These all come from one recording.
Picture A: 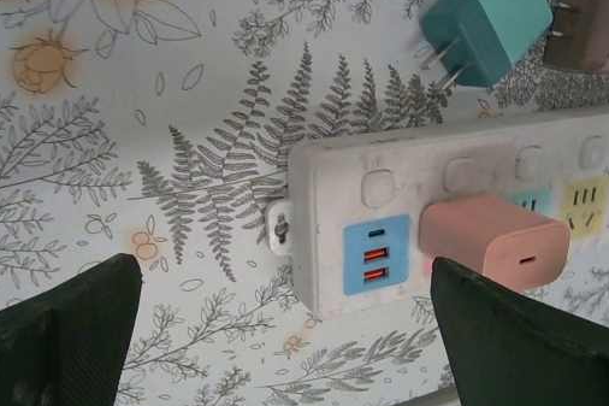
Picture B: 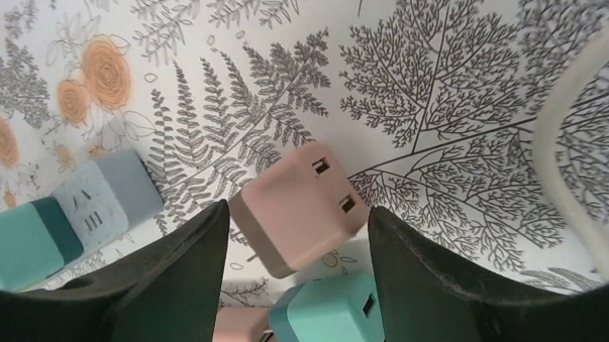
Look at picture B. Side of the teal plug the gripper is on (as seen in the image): right
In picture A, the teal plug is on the right.
